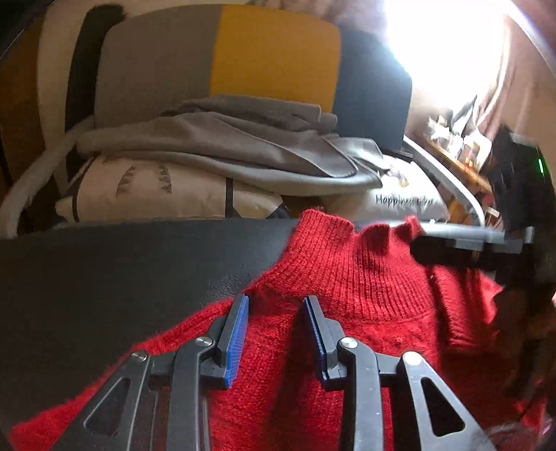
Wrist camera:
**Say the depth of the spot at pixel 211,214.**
16 in or so.

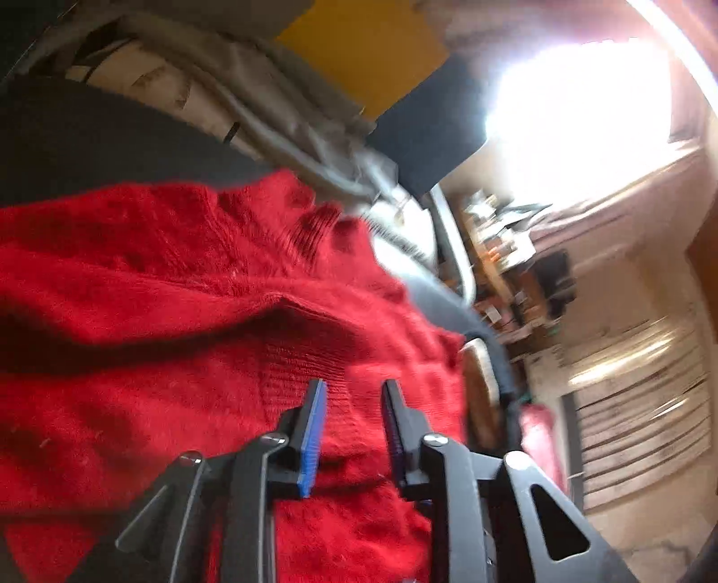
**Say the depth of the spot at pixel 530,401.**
91 in or so.

